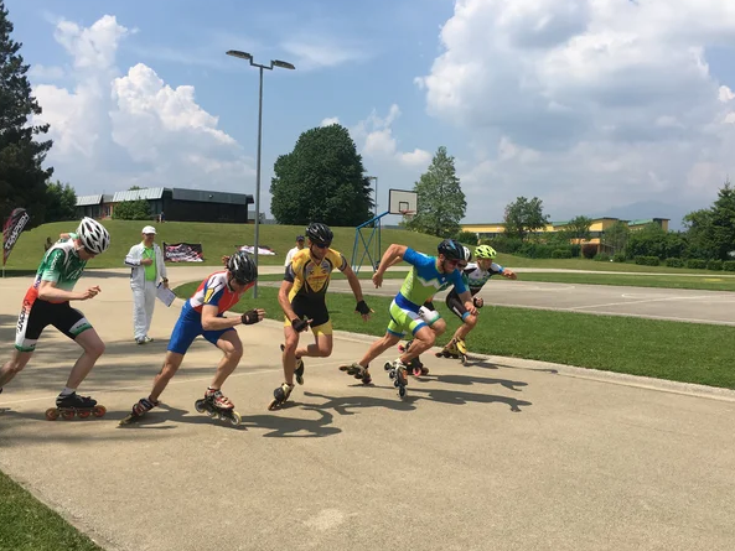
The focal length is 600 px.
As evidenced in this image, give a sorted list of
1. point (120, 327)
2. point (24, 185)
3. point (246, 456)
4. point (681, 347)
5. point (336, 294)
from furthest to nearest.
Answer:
point (24, 185) > point (336, 294) > point (120, 327) > point (681, 347) > point (246, 456)

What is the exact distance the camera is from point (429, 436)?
561 cm

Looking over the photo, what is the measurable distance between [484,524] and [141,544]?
6.73 ft

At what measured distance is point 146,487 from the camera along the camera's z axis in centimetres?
422

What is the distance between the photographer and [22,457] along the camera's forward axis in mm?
4730

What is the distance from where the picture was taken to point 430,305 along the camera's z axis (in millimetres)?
8588

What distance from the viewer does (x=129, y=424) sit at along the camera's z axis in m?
5.71

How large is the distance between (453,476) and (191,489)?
1938 millimetres

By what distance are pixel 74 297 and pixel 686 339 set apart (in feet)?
35.0

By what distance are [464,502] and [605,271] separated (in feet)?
187

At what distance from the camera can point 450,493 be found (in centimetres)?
425

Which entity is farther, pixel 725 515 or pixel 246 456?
pixel 246 456

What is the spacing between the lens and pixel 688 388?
7700 mm

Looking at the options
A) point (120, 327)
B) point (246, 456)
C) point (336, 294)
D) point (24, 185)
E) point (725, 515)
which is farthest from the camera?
point (24, 185)

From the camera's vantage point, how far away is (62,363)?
8640mm

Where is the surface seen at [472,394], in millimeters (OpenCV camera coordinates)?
(1301, 1472, 7418)

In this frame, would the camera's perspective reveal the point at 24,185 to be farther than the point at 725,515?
Yes

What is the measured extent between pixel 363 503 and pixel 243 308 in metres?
12.3

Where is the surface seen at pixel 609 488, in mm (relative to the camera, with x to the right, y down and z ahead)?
(1770, 1562, 4423)

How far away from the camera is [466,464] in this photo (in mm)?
4849

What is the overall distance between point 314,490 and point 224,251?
54.6 m

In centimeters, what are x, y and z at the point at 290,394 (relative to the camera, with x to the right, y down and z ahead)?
(-91, 141, 706)

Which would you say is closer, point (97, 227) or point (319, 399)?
point (97, 227)
